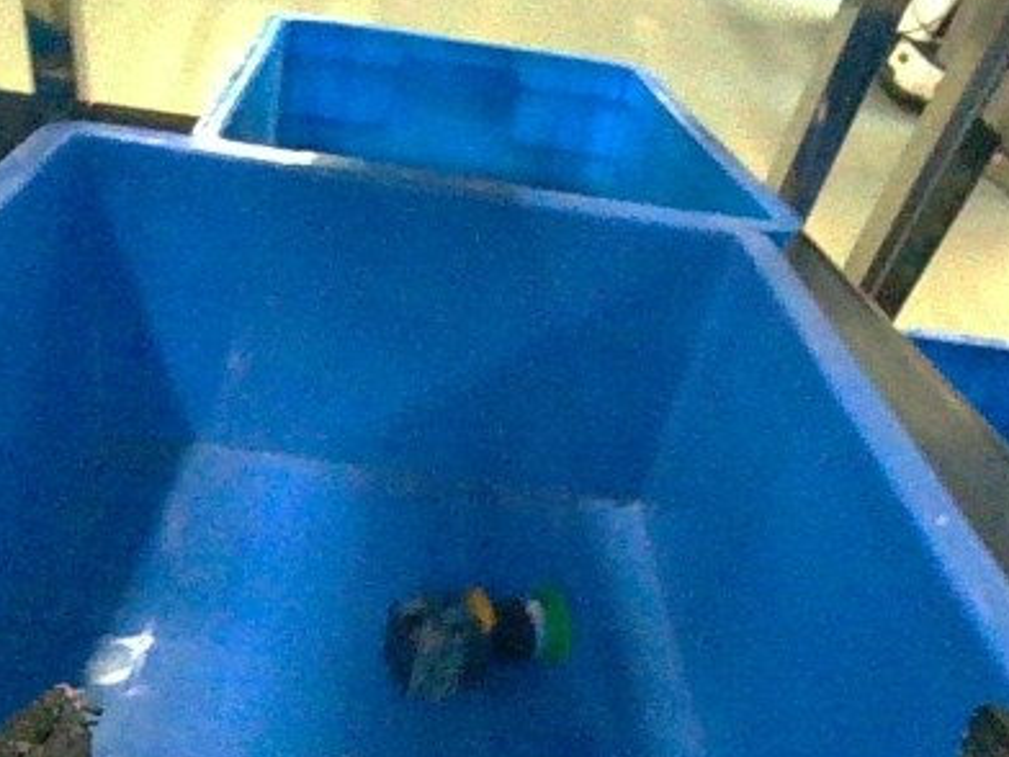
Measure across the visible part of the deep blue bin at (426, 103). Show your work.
Actual size: about 34.2 cm
Endpoints: (236, 69), (736, 159)
Apparent size = sqrt((736 - 236)^2 + (159 - 69)^2) = 508 px
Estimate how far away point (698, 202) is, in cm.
68.6
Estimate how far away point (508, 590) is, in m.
0.517
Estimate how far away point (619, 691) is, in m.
0.469
